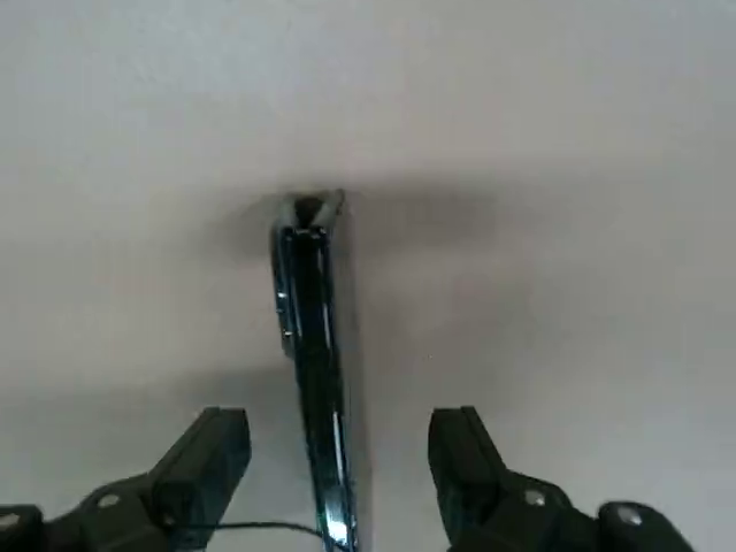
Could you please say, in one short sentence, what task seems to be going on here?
The gripper seems to be lining up to grasp the dark object between its jaws.

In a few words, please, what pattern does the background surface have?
Plain, with no distinct pattern

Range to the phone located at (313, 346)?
125mm.

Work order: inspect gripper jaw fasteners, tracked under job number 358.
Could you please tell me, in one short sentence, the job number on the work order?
The job number is 358.

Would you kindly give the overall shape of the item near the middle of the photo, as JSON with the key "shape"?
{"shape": "long, thin bar"}

